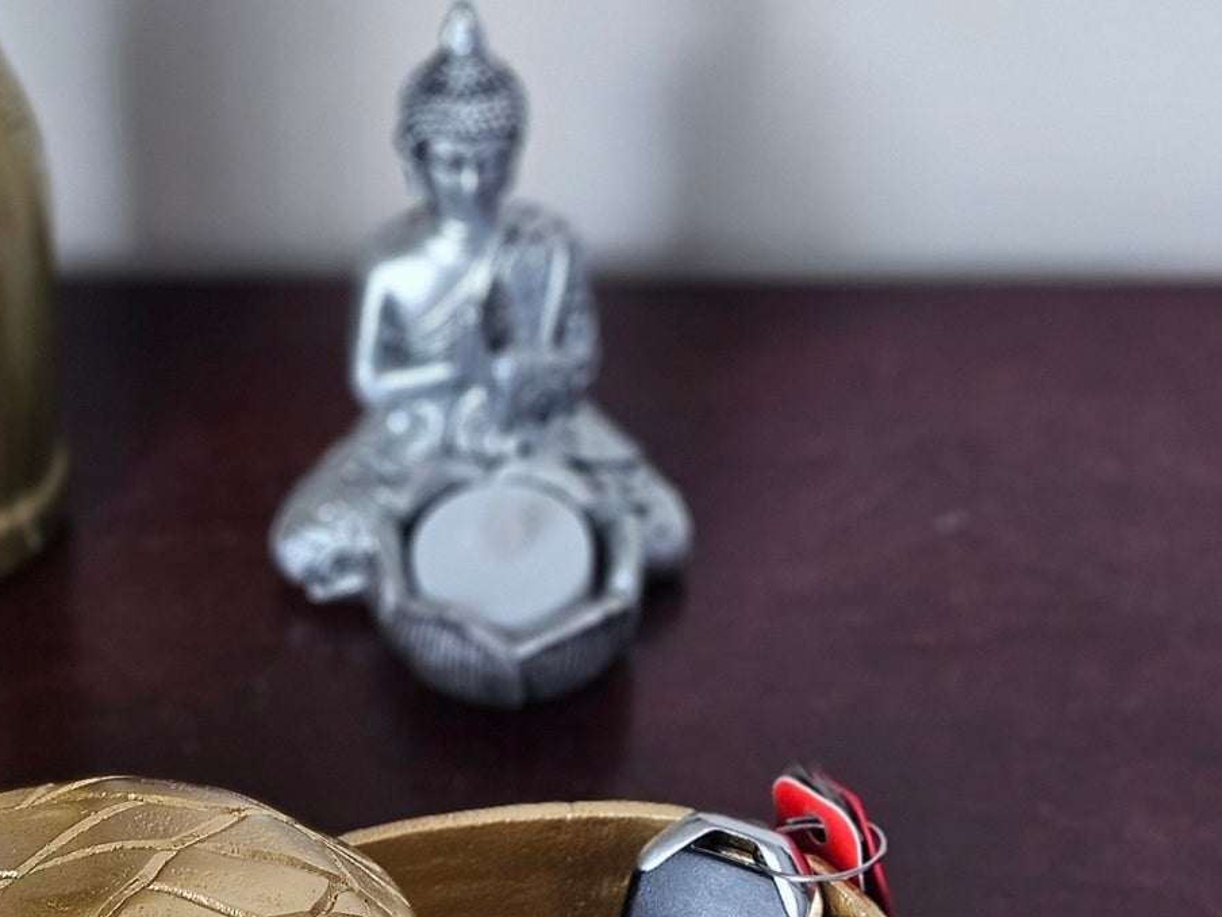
Question: What's the end-to-end length of the silver buddha statue at x=481, y=425?
a. 31.7 centimetres
b. 15.4 centimetres
Answer: b

Question: I'd like the distance from the camera to the silver buddha statue at x=481, y=425.
a. 33.1 centimetres
b. 52.8 centimetres
c. 20.7 centimetres
d. 84.2 centimetres
Answer: d

